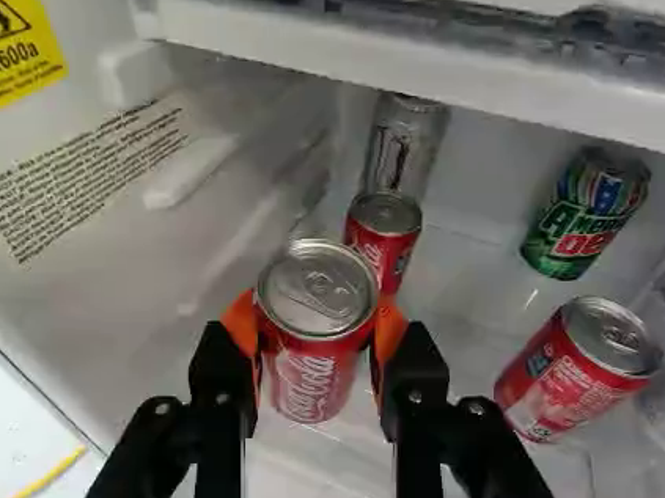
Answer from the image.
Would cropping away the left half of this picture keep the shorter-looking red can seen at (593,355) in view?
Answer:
yes
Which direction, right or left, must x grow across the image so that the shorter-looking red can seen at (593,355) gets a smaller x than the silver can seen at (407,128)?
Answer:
left
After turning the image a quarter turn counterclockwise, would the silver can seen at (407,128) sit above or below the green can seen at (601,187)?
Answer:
below
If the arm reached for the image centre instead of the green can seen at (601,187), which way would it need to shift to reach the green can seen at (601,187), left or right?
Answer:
right
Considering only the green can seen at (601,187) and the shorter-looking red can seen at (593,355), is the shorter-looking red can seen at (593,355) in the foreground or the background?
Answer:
the foreground
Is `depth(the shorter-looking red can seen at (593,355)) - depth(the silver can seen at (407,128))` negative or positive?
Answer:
negative
